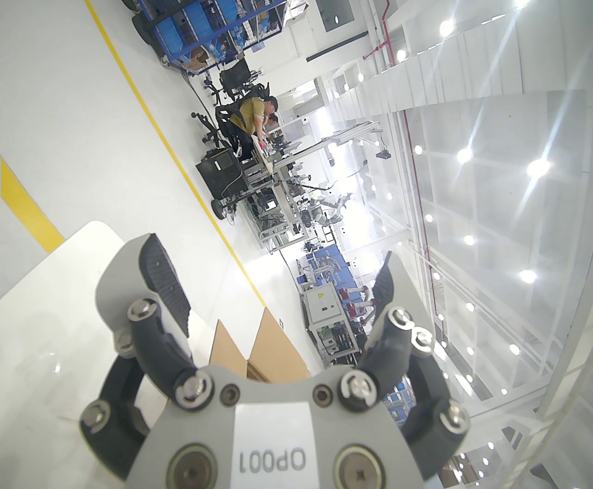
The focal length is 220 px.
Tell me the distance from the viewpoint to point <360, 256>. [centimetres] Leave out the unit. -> 680.6
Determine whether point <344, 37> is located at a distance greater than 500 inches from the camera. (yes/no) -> No.
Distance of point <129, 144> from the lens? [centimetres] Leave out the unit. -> 153.0
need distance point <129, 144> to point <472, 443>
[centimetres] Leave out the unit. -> 820.3
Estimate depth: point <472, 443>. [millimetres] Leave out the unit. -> 4525
